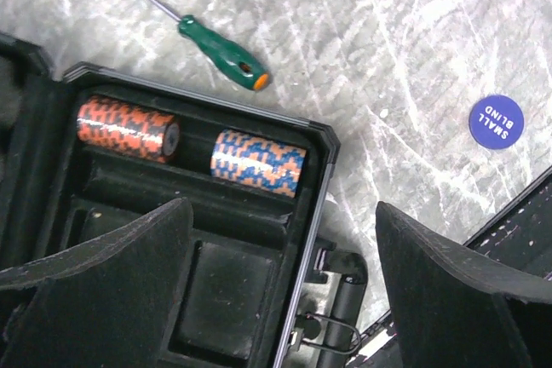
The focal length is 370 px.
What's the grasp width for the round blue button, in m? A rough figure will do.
Roughly 0.05 m
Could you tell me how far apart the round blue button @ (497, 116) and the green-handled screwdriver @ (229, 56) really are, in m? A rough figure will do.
Roughly 0.24 m
